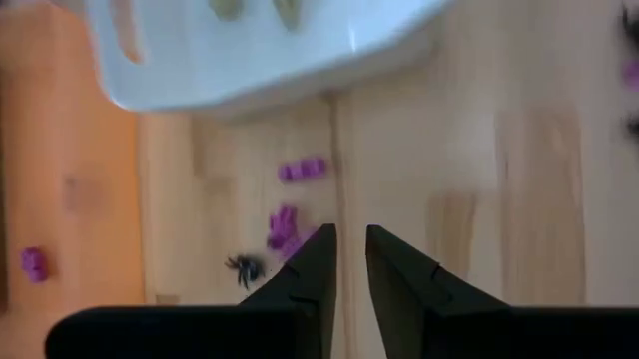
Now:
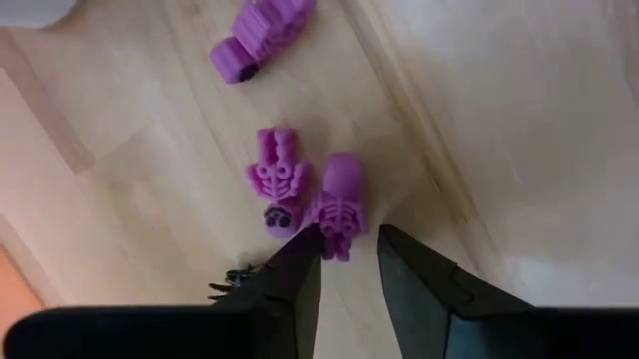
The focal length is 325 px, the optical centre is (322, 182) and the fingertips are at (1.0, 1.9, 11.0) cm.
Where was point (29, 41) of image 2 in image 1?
[212, 123]
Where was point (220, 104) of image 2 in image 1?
[271, 187]
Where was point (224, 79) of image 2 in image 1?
[278, 180]
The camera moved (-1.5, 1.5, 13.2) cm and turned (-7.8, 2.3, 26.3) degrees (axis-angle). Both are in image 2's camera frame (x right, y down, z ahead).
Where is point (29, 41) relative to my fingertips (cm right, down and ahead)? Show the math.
Match in image 1: (212, 123)
Lens distortion: small
Corrected for the turn = (212, 123) rotated by (7.8, -2.3, -26.3) degrees = (169, 137)
Shift in x = 169 - 29 = 140 px
Pixels from centre = 169 - 322 = -153 px
Depth = (focal length * move right - pixels from centre * move ahead) / shift = (325 * (-1.5) - (-153) * 13.2) / 140 = (-487.5 - (-2019.6)) / 140 = 1532.1 / 140 = 10.9 cm
Right of the camera ~ -10.0 cm
Down from the camera ~ -4.8 cm
From the fingertips = (right, down, depth) - fingertips = (-10.0, -4.8, 10.9) - (1.0, 1.9, 11.0) = (-11.0, -6.7, -0.1) cm
Between the fingers? no
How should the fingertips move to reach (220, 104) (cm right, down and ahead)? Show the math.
Match in image 1: (271, 187)
Lens distortion: small
Corrected for the turn = (271, 187) rotated by (7.8, -2.3, -26.3) degrees = (255, 169)
Shift in y = 169 - 104 = 65 px
Pixels from centre = 169 - 182 = -13 px
Depth = (focal length * move down - pixels from centre * move ahead) / shift = (325 * 1.5 - (-13) * 13.2) / 65 = (487.5 - (-171.6)) / 65 = 659.1 / 65 = 10.1 cm
Right of the camera = (x - centre x) * depth / focal length = (220 - 322) * 10.1 / 325 = -3.2 cm
Down from the camera = (y - centre y) * depth / focal length = (104 - 182) * 10.1 / 325 = -2.4 cm
From the fingertips = (right, down, depth) - fingertips = (-3.2, -2.4, 10.1) - (1.0, 1.9, 11.0) = (-4.2, -4.3, -0.9) cm
Between the fingers? no
